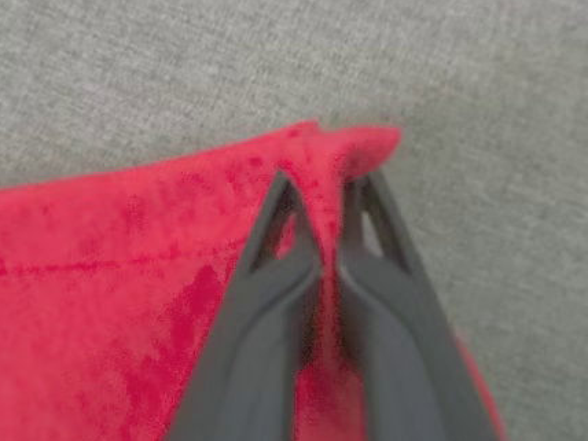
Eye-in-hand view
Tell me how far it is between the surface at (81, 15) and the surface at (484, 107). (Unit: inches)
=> 3.9 in
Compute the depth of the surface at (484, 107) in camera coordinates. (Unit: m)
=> 0.157 m
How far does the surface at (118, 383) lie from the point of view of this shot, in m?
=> 0.155 m
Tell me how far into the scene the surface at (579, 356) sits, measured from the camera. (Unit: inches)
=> 6.0 in
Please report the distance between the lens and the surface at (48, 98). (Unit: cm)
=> 15.7 cm
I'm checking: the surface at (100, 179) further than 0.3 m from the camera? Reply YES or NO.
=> NO
